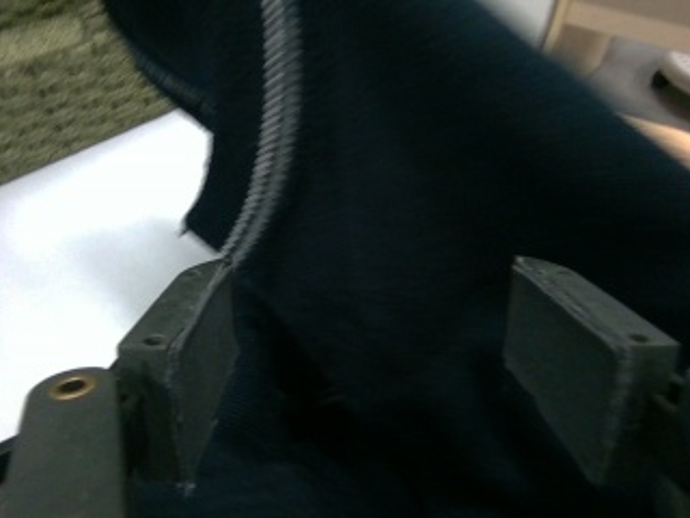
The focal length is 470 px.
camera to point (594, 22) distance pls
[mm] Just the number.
1252
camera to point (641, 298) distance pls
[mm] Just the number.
102
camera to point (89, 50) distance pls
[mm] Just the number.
312
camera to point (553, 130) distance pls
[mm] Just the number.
117
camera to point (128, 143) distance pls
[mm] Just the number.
349
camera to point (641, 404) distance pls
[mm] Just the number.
69
